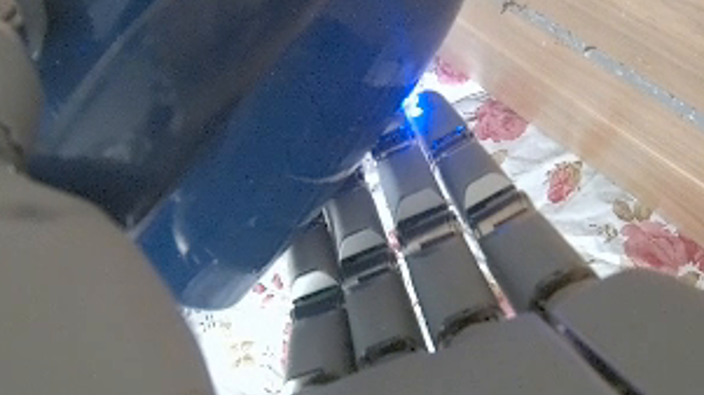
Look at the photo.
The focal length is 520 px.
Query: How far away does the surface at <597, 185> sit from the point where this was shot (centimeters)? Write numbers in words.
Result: fifty-four centimetres
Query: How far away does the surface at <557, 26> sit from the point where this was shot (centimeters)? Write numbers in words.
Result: thirty-one centimetres
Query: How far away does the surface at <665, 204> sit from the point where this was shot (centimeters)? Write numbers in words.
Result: forty-six centimetres
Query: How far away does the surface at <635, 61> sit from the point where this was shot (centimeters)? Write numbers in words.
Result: twenty-eight centimetres
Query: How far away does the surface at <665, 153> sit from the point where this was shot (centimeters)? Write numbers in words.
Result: thirty-six centimetres
